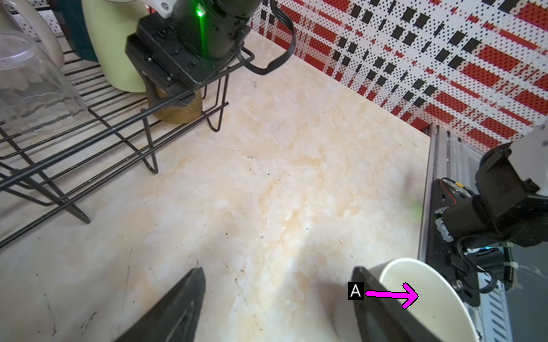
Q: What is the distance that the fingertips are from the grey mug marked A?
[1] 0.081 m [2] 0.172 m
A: 2
